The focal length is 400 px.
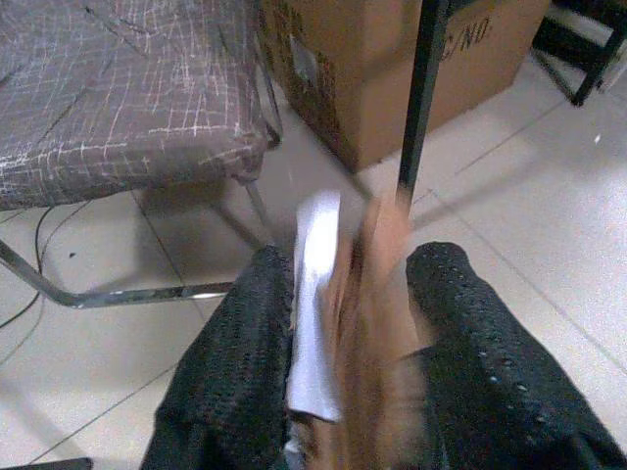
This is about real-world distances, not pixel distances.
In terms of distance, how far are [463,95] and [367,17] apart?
40.8 cm

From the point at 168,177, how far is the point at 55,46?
27.3 centimetres

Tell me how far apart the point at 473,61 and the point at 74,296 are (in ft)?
3.030

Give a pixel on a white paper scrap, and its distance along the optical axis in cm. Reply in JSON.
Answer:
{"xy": [315, 313], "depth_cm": 8.9}

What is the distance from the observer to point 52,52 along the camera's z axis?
51.9 centimetres

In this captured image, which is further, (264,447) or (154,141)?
(154,141)

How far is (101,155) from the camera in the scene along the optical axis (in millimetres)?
426

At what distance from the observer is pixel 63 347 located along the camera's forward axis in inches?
29.67

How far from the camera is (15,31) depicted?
1.799 feet

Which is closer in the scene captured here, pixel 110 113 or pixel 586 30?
pixel 110 113

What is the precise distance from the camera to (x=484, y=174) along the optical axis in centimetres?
86.8

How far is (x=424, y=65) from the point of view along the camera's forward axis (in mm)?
468

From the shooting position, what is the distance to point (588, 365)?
0.678 meters

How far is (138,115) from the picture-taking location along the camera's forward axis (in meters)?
0.442

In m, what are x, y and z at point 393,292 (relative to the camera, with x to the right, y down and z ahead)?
(0.017, 0.013, 0.093)

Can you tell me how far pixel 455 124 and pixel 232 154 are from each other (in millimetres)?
677

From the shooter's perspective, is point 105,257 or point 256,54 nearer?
point 256,54

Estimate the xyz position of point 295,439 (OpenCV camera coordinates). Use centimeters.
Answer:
(-0.4, 3.7, 7.3)
